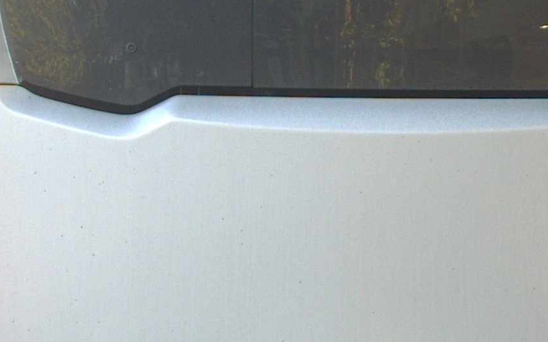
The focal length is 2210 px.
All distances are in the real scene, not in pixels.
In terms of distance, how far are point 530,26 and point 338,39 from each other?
1.64 feet

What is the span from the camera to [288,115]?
18.8ft

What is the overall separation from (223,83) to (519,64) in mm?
765

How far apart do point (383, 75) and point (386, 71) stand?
0.21 ft

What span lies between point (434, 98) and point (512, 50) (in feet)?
0.83

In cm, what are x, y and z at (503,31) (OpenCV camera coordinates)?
(59, -36, 574)

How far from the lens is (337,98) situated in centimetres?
569

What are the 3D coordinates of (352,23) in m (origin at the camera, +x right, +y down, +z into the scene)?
(0.20, -0.38, 5.72)

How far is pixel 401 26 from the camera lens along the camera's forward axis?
224 inches

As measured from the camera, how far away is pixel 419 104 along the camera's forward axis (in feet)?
18.6

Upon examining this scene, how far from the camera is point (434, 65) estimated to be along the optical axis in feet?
18.7

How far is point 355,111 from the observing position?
5.67 meters

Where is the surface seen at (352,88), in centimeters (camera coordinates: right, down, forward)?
(20, -21, 573)

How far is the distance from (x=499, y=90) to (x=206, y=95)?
75cm

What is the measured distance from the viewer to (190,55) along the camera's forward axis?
5703 mm

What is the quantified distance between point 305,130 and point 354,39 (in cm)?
26

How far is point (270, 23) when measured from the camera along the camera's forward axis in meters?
5.69

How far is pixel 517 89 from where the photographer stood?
571 centimetres
